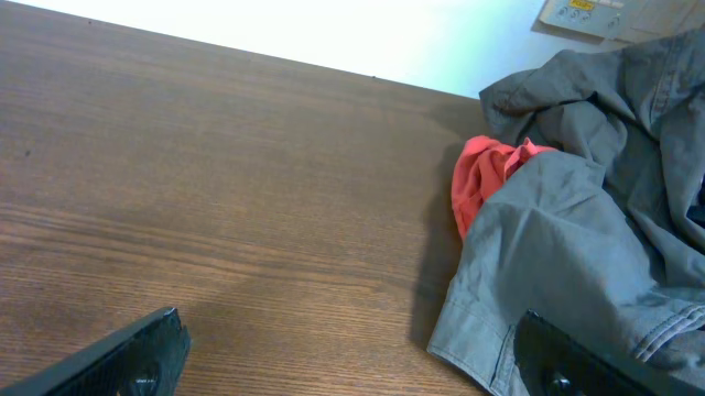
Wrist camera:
Question: How far to the left or right of where the gripper is pointing is the cloth at pixel (598, 110)? [centimetres]
Answer: 24.9 centimeters right

Question: Project the fingertip-to-cloth at pixel (598, 110) vector onto the approach axis: how long is it? [centimetres]
Answer: 29.1 centimeters

